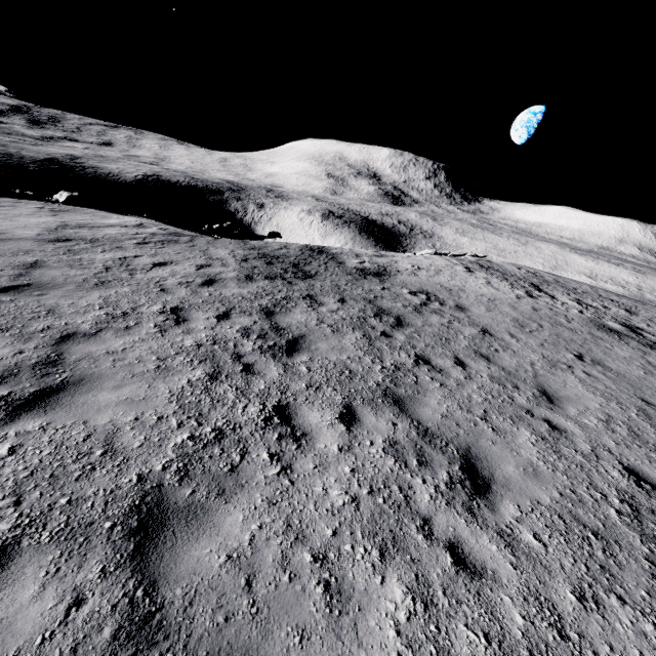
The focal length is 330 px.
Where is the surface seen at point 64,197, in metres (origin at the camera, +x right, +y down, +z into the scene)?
(-13.39, -6.63, 16.64)

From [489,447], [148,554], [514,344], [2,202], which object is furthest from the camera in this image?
[2,202]

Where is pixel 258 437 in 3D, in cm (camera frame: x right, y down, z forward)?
(-93, 147, 441)

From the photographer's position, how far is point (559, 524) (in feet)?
13.2

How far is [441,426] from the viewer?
5496 millimetres

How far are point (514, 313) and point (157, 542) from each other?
14.6m

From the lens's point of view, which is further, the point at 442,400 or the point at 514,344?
the point at 514,344

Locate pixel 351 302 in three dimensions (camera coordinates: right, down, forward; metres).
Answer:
(0.75, -0.81, 10.61)

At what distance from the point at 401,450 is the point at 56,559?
386cm

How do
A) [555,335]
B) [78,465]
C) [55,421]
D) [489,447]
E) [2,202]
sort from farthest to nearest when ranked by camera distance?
[2,202] → [555,335] → [489,447] → [55,421] → [78,465]

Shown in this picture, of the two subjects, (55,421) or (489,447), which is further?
(489,447)

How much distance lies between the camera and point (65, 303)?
6660 millimetres

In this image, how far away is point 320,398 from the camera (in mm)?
5504

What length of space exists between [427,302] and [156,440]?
419 inches

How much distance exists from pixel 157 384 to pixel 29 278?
5.14 m

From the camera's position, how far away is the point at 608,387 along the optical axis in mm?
8461

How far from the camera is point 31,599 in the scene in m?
2.35

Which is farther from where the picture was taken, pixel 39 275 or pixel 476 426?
pixel 39 275

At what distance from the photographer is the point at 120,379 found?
193 inches

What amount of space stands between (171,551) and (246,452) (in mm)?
1370

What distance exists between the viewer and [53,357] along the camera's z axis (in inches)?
198

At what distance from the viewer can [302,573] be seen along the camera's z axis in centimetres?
296

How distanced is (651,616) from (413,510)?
2.31 metres
